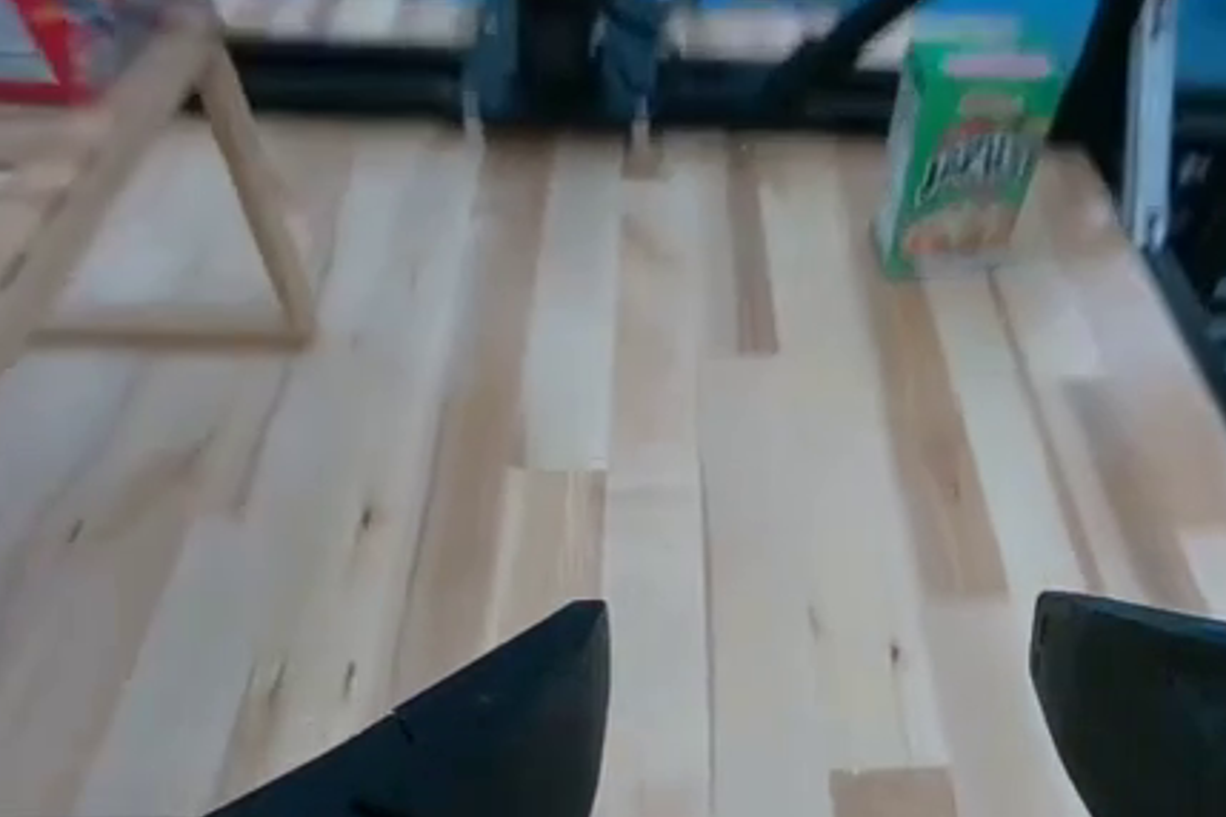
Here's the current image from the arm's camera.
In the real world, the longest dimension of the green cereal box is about 120 mm.
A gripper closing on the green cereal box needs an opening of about 78 mm.
